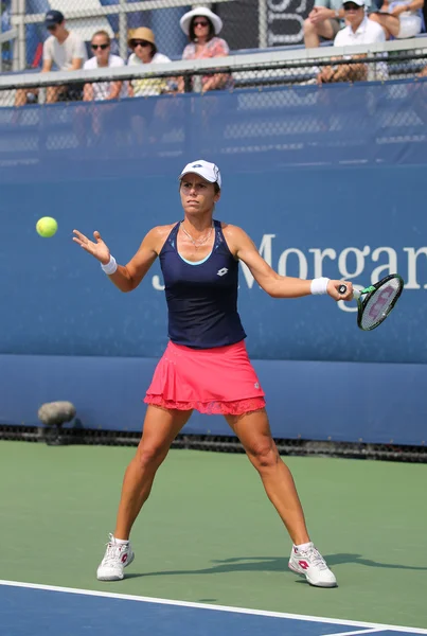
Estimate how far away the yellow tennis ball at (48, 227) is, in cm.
1235.9
